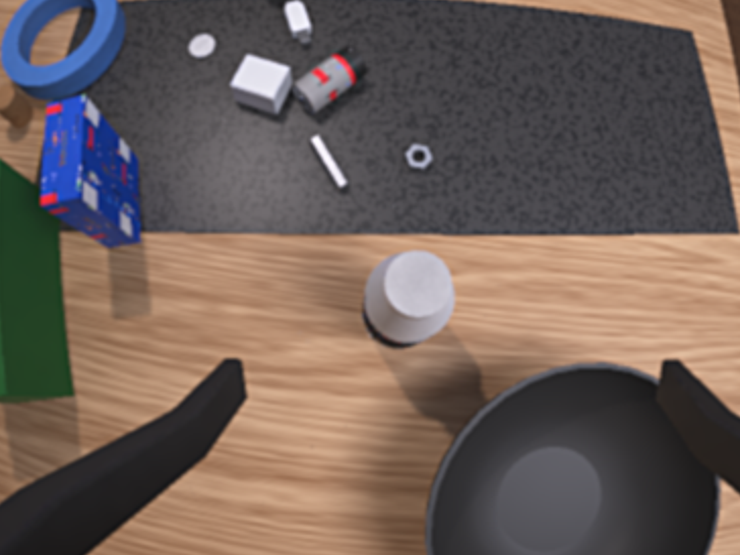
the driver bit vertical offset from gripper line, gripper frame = 34 mm up.
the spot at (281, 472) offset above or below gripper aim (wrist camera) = 151 mm down.
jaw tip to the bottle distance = 111 mm.
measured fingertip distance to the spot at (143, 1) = 428 mm.
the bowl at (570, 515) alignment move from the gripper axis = 81 mm right, 193 mm down.
